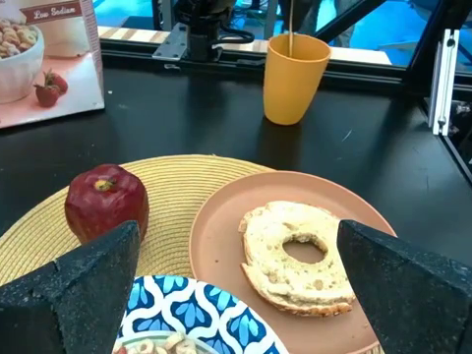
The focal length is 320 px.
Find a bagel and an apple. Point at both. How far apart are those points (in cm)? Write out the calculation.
Bagel: pixel (298, 257), depth ≈ 28.2 cm
Apple: pixel (106, 200), depth ≈ 23.4 cm
Difference in the image plane ≈ 16.4 cm
Depth difference = 28.2 - 23.4 = 4.8 cm
Total distance = √(difference in the image plane² + depth difference²) = √(16.4² + 4.8²) = 17.1 cm
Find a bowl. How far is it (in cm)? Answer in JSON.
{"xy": [187, 317], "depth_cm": 22.3}
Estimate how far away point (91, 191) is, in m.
0.24
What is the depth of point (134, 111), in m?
0.47
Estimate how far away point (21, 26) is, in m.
0.37
